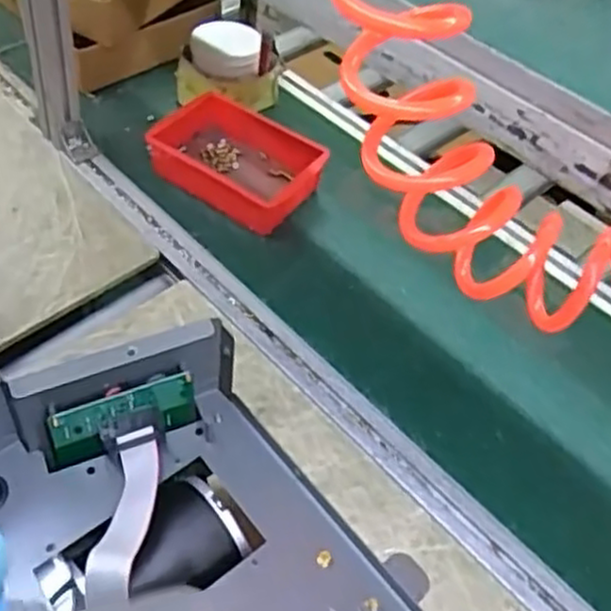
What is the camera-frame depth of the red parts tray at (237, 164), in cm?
93.3
